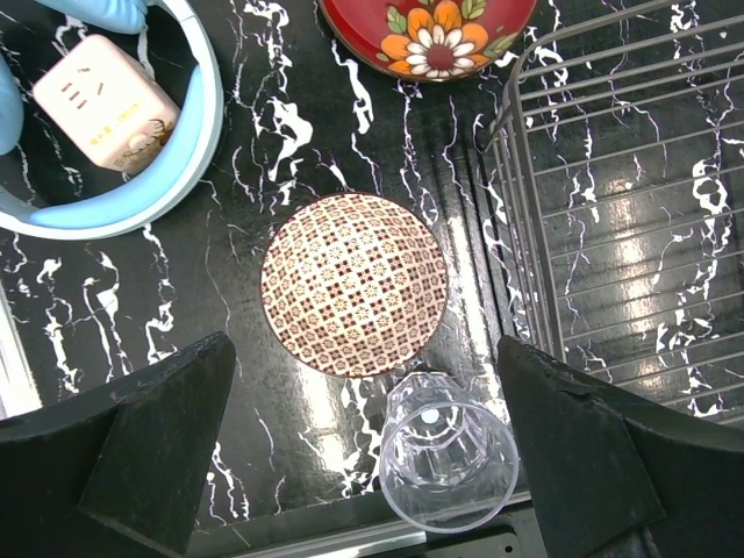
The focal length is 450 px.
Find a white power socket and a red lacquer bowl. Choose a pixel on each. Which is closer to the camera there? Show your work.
White power socket: at (99, 95), depth ≈ 26.4 cm
Red lacquer bowl: at (412, 40), depth ≈ 31.4 cm
Compare the depths: 26.4 < 31.4
Closer to the camera: white power socket
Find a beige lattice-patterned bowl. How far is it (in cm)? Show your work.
Pixel: (355, 270)
Edges: (262, 284), (446, 284)
Size in pixels = 446 - 262 = 184 px
True size ≈ 11.2 cm
Depth = focal length * true size / size in pixels = 450 * 11.2 / 184 = 27.4 cm
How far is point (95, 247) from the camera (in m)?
0.331
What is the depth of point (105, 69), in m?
0.263
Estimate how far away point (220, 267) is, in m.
0.336
